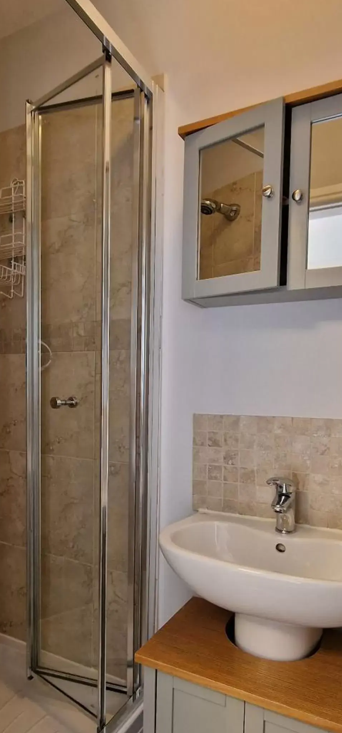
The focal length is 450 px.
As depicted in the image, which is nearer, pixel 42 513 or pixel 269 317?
pixel 269 317

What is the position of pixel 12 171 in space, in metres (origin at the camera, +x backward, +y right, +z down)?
(-1.80, -0.61, -0.73)

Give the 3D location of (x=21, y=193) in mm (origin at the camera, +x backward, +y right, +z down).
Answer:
(-1737, -554, -630)

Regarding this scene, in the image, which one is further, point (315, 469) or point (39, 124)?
point (39, 124)

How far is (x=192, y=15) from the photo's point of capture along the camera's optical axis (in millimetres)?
1459

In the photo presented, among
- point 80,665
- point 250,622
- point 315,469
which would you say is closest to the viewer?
point 250,622

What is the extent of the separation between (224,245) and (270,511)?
74 cm

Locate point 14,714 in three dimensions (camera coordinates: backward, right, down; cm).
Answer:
(-139, -53, 117)

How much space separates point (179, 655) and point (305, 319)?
889 mm

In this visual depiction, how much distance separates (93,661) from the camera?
133 cm

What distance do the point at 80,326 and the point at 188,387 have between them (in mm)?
409

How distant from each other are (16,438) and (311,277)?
1.25m

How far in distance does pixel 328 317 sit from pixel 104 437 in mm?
711

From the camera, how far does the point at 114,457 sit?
54.3 inches

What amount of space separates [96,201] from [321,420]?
3.04 feet

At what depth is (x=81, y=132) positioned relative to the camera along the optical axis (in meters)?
1.51

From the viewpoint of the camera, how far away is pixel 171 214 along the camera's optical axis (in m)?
1.47

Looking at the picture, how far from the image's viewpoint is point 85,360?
1456 mm

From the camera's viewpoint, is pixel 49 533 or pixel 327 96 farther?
pixel 49 533

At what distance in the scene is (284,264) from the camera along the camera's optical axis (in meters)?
1.14

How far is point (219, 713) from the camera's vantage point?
85 centimetres

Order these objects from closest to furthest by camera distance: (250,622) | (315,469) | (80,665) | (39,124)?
(250,622) → (315,469) → (80,665) → (39,124)

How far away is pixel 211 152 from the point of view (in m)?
1.27
